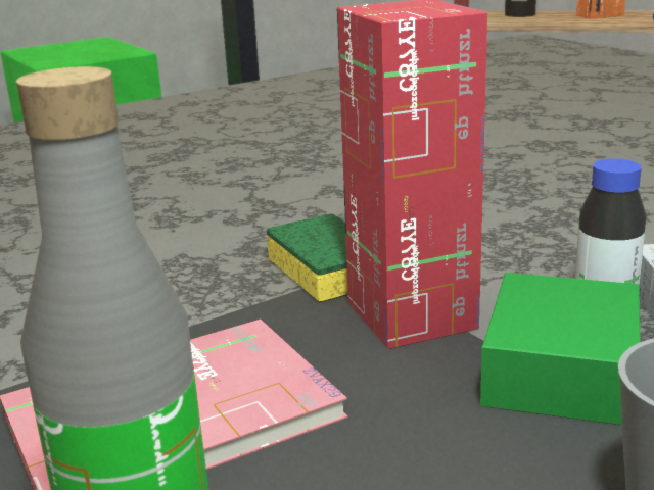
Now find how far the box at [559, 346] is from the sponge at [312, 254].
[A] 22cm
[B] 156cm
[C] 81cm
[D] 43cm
[A] 22cm
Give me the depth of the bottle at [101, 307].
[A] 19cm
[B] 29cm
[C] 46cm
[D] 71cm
[B] 29cm
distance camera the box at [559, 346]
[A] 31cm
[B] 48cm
[B] 48cm
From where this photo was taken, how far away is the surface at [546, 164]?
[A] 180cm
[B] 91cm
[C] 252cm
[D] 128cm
[B] 91cm
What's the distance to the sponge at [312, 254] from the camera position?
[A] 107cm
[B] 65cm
[B] 65cm
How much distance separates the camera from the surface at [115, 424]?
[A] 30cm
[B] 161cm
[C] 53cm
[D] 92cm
[A] 30cm
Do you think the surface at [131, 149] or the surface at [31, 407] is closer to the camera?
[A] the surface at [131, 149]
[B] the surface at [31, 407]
[B] the surface at [31, 407]
